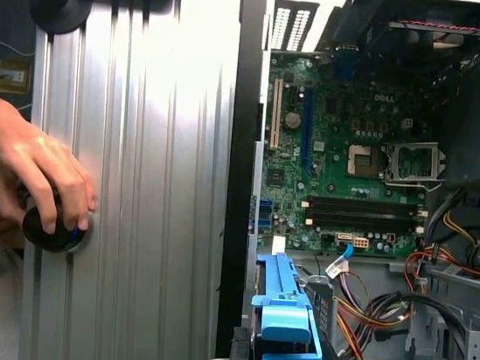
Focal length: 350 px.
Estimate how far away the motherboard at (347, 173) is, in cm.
45.1
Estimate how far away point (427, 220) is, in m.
0.454
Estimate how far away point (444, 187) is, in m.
0.437
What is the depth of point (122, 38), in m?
0.446
